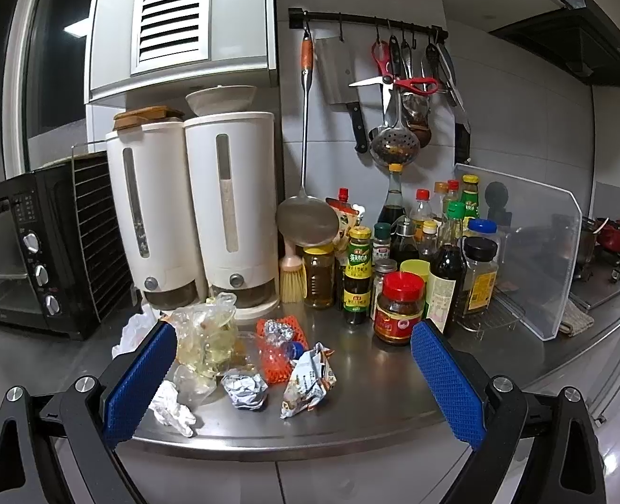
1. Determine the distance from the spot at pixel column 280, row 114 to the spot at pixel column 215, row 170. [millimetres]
254 mm.
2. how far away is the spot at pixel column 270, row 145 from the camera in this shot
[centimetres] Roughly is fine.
49 cm.
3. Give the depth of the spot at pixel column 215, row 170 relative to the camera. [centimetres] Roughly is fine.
45 cm.
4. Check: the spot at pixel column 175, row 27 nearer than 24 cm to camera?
No.
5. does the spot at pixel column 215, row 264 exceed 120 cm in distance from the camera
No.
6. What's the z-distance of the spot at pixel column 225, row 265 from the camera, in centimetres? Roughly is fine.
52 cm.
